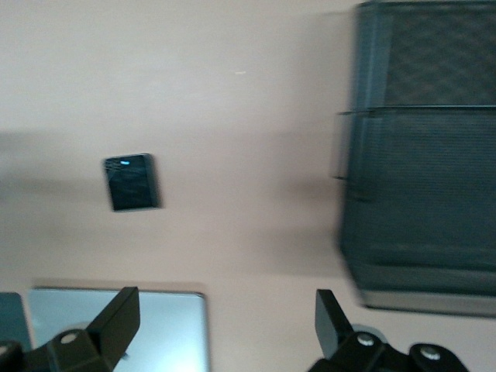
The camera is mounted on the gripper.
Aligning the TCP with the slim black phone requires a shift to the left.
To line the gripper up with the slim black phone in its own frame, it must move 4.6 centimeters up.
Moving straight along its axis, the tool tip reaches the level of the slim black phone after 29.6 centimeters.
